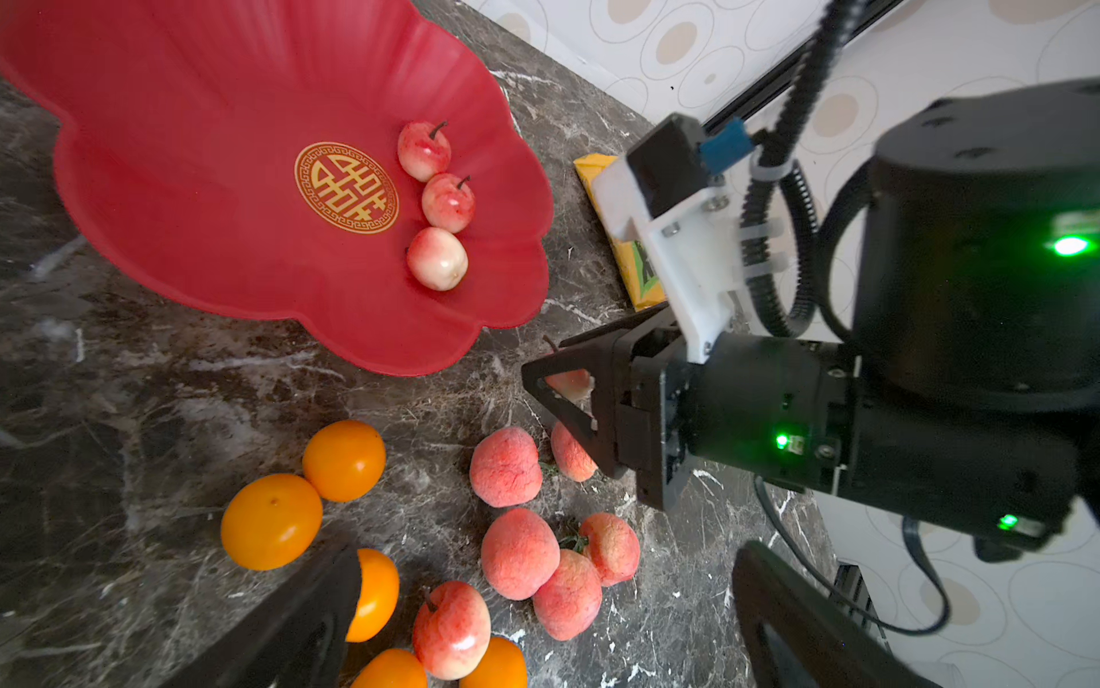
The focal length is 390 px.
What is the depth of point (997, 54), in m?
0.48
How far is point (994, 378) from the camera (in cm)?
9.8
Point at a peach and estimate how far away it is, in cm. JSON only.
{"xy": [521, 555], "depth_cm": 19.8}
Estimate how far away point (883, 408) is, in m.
0.13
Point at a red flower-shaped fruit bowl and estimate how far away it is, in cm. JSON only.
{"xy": [204, 96], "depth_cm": 19.5}
